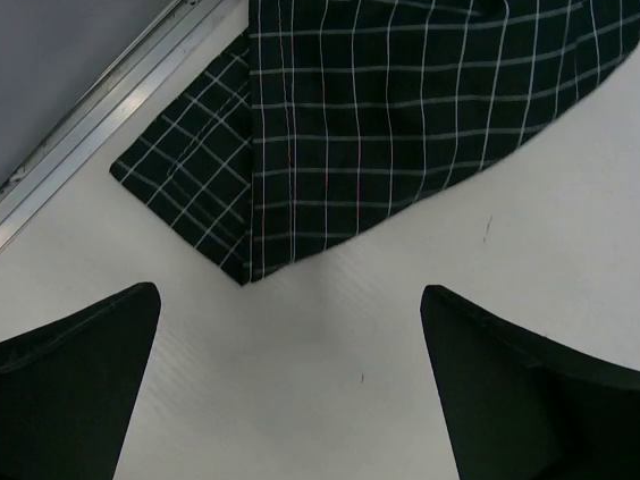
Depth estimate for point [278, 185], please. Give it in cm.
around 24.3 centimetres
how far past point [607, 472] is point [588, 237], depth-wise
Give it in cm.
around 22.2 centimetres
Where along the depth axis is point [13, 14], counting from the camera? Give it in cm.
around 17.6 centimetres
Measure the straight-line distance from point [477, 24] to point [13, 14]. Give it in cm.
around 22.6 centimetres
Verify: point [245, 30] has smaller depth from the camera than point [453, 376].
no
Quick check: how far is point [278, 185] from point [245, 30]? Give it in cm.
around 9.0 centimetres
